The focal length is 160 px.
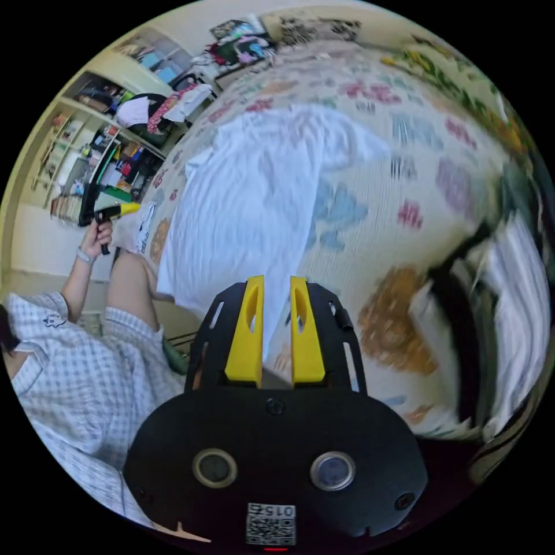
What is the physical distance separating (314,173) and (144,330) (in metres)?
0.65

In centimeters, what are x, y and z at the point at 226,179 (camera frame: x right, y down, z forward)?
(-13.8, -28.2, 39.5)

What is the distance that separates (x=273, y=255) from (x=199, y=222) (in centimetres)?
25.5

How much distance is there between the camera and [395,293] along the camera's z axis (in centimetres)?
22.1

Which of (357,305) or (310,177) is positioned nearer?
(357,305)

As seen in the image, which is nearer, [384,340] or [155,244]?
[384,340]

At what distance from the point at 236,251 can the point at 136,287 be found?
48.5cm

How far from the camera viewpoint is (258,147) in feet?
1.22

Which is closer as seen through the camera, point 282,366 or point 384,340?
point 384,340

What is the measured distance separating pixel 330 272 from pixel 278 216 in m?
0.15

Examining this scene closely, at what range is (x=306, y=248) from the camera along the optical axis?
0.940ft

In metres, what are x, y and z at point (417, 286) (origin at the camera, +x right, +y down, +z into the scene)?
(0.230, 0.010, 0.207)

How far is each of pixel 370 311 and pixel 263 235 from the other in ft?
0.80

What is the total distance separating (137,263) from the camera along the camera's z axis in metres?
0.54

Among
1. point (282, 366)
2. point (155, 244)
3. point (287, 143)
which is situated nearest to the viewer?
point (282, 366)

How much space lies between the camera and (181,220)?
442mm

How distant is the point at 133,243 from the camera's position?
0.54m

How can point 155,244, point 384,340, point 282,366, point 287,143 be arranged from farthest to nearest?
point 155,244, point 287,143, point 282,366, point 384,340

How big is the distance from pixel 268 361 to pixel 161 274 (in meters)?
0.43

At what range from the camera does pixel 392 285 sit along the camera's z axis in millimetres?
225

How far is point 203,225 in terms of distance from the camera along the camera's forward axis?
1.305 feet

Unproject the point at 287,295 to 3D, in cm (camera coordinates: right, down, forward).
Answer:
(1.9, 2.6, 28.7)

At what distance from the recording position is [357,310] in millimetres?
242
